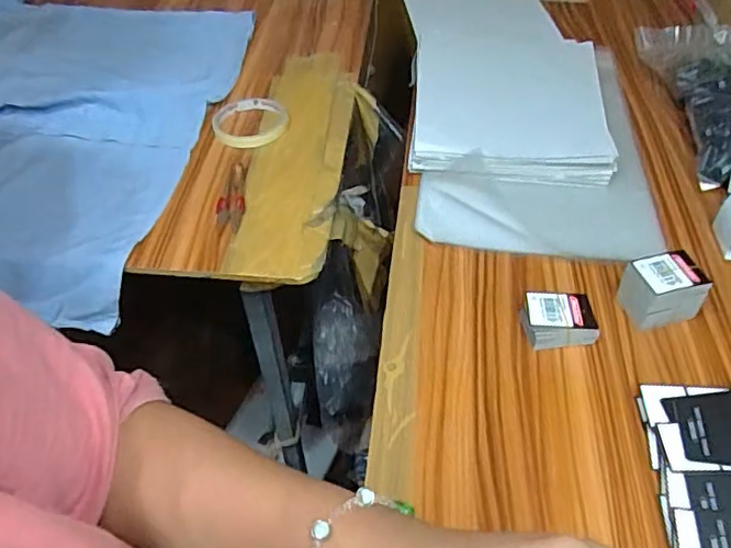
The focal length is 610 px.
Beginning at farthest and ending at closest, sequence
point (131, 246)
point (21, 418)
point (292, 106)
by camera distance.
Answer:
1. point (292, 106)
2. point (131, 246)
3. point (21, 418)

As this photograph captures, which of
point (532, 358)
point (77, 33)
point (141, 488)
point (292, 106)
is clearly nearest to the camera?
point (141, 488)

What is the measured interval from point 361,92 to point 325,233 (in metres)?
0.268

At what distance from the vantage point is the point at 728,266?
559 mm

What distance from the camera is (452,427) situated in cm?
45.7

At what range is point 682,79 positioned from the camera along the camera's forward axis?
2.377 feet

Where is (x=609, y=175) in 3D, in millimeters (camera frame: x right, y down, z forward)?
(251, -101, 626)

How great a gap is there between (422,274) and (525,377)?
5.18 inches

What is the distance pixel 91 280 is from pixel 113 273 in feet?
0.067

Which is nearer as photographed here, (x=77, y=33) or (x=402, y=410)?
(x=402, y=410)

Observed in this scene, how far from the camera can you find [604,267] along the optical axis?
547 mm

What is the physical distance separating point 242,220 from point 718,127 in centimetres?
49.9

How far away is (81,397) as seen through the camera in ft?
1.000

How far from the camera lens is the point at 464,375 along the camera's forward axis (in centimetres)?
48.1

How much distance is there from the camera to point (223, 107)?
0.721m

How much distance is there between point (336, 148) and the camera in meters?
0.681

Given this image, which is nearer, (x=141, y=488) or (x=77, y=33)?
(x=141, y=488)

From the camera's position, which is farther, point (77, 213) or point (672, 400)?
point (77, 213)

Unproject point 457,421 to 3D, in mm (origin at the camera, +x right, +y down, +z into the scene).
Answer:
(69, 112, 460)

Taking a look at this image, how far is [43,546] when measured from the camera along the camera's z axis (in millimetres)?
215

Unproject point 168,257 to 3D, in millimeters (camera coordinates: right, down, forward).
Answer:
(-181, -16, 559)

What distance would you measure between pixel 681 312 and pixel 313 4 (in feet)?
2.428

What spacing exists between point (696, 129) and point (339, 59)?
17.68 inches
